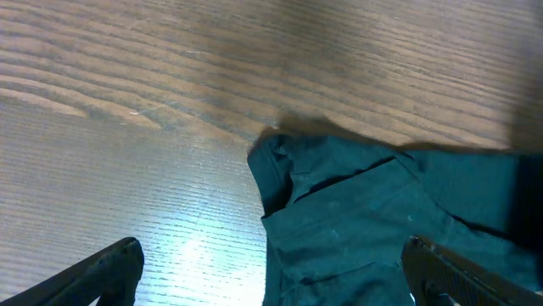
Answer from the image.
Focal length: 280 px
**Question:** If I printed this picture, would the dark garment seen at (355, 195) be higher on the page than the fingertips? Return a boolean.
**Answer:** True.

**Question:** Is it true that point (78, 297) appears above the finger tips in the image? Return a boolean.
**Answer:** False.

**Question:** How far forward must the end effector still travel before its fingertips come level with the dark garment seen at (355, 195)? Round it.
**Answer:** 12 cm.

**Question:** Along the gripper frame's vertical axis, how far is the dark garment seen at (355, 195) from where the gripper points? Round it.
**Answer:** 6 cm down.

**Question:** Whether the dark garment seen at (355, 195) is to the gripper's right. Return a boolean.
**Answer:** True

